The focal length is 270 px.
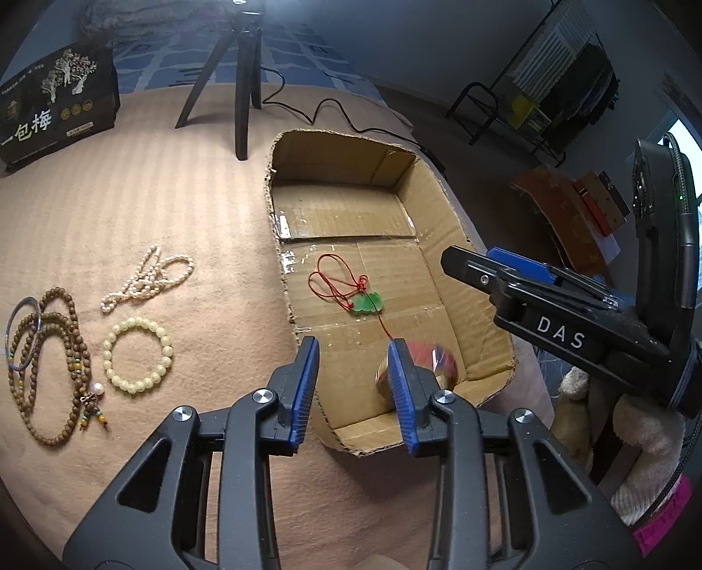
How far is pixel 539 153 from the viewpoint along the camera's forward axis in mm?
2252

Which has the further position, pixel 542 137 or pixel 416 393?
pixel 542 137

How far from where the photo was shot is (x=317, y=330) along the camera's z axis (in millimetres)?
207

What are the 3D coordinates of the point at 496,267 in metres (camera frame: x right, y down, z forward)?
(0.077, -0.005, 0.130)

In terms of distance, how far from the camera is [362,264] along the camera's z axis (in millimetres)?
255

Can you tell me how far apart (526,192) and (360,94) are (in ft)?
4.230

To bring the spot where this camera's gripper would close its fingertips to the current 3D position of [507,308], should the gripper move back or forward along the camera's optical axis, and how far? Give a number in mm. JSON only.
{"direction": "back", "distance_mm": 31}

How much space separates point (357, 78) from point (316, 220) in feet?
1.888

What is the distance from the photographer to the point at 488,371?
21.6 cm

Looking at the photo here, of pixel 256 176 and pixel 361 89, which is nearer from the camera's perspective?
pixel 256 176

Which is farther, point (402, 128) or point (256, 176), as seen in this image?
point (402, 128)

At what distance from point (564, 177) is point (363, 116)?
1.598m

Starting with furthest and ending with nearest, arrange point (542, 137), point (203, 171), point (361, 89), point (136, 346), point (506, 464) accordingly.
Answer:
point (542, 137)
point (361, 89)
point (203, 171)
point (136, 346)
point (506, 464)

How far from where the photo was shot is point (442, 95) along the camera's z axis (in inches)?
64.02

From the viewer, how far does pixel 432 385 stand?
0.083 meters

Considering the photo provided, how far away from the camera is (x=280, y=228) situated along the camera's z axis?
236 mm

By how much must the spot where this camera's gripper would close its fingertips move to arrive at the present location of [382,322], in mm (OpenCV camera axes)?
(27, 5, 101)

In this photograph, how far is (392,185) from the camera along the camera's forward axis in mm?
323

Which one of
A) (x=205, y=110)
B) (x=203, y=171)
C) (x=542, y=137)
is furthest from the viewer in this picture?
(x=542, y=137)

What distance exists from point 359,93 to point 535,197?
1277 mm

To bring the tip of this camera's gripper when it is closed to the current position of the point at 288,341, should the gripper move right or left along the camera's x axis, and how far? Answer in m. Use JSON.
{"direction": "left", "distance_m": 0.048}

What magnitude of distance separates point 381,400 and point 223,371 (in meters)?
0.123

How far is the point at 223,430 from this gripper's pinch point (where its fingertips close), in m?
0.079

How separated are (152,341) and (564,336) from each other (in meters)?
0.244

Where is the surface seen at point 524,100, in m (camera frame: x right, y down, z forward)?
(1.262, -1.297, 1.359)

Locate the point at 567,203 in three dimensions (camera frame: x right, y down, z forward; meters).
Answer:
(1.174, -0.403, 1.088)

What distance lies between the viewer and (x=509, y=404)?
25.0 cm
